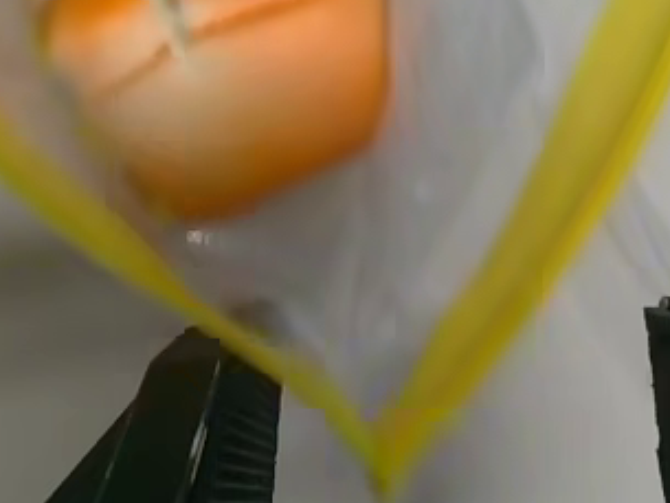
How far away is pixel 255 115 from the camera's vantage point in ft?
0.36

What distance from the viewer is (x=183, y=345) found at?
0.275 ft

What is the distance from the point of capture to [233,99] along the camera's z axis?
10.7 cm

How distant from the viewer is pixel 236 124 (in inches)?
4.27

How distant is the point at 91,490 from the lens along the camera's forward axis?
0.224 ft

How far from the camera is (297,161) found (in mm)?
114

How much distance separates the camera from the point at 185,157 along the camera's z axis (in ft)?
0.36

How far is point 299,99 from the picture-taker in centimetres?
11.0
